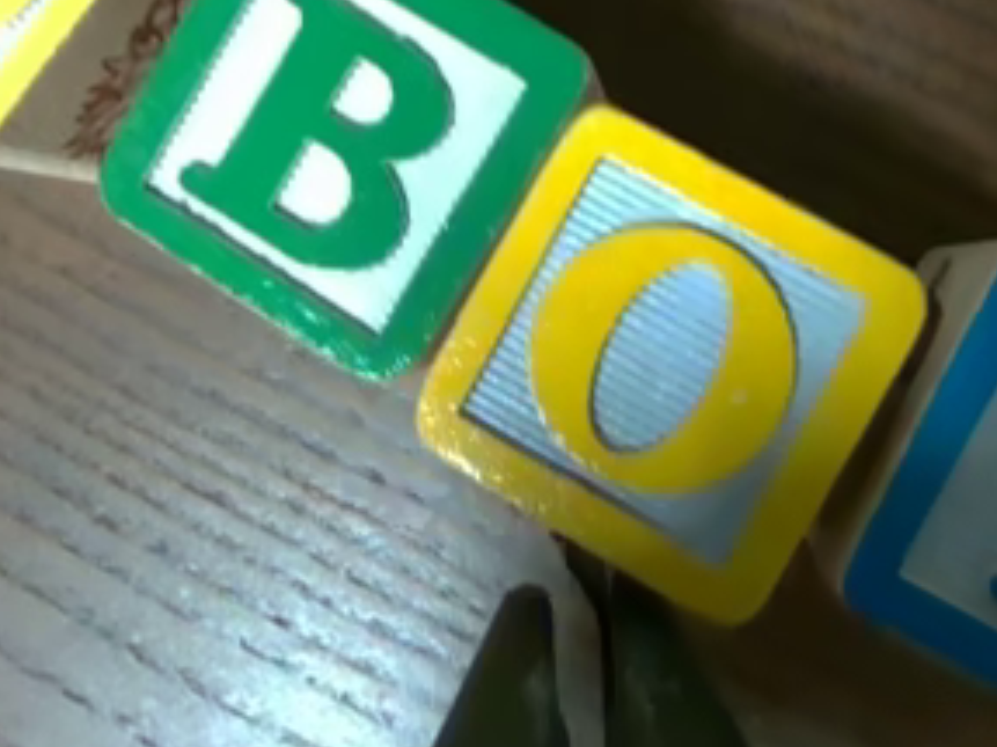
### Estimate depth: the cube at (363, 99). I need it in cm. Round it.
9 centimetres

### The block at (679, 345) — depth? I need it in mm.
84 millimetres

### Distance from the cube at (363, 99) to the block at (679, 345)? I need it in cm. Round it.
3 centimetres

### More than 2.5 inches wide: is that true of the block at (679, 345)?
no

